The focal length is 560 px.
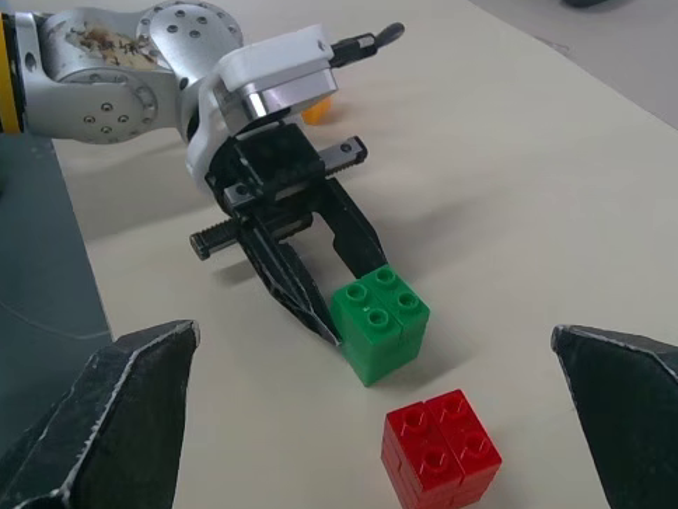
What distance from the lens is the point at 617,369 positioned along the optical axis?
8.3cm

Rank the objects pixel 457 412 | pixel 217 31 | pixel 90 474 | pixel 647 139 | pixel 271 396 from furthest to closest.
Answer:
pixel 647 139, pixel 217 31, pixel 271 396, pixel 457 412, pixel 90 474

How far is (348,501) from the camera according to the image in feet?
0.67

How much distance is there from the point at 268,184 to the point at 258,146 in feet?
0.07

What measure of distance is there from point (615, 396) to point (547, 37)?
469 millimetres

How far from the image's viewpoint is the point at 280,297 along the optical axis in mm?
257

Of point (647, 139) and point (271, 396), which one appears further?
point (647, 139)

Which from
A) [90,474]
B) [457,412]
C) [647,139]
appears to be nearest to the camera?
[90,474]

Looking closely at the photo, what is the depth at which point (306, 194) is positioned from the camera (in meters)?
0.27

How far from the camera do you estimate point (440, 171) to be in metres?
0.34

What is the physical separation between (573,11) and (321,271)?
0.40 m

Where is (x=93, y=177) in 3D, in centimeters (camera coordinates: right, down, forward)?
(-15.1, -4.8, 34.2)

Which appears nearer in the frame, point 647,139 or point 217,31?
point 217,31

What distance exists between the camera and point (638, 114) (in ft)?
1.29

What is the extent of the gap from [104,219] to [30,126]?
0.06 meters

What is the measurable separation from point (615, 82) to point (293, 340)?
333mm

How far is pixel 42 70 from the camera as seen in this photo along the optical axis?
0.26 metres

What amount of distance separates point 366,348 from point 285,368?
0.04m

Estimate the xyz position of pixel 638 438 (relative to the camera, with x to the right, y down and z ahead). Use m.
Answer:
(0.043, 0.026, 0.078)

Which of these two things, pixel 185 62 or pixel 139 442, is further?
pixel 185 62

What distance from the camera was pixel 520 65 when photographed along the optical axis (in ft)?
1.44

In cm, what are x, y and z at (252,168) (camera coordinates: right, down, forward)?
(-3.8, -3.8, 25.1)

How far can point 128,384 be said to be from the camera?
0.232 ft
